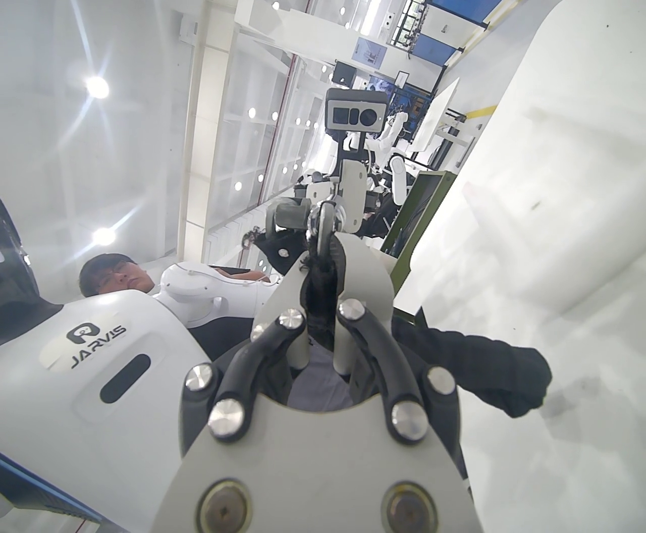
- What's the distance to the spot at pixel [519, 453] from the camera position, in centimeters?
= 19.2
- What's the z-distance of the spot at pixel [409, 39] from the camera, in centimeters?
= 419.8
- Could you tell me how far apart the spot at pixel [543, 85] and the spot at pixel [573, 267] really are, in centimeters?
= 35.2
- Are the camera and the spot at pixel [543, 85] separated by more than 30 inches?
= no
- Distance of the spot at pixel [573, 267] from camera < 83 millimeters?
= no
